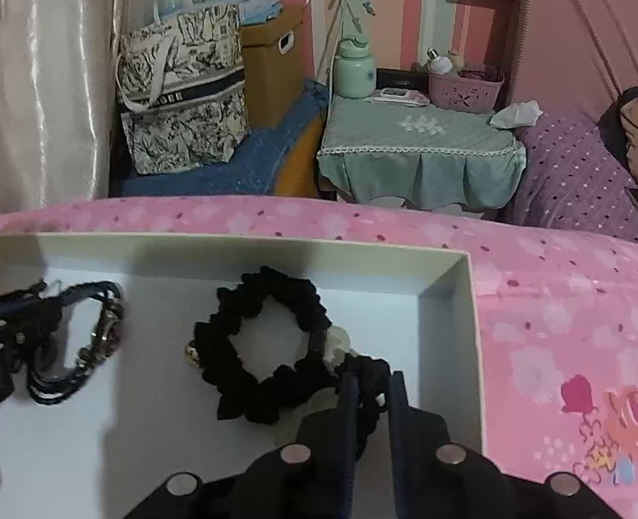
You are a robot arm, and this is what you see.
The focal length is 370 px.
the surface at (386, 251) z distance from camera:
16 cm.
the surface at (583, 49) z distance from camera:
63 cm.
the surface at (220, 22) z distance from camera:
58 cm.
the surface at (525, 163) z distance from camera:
71 cm.
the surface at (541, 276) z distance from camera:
16 cm.
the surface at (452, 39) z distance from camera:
85 cm.
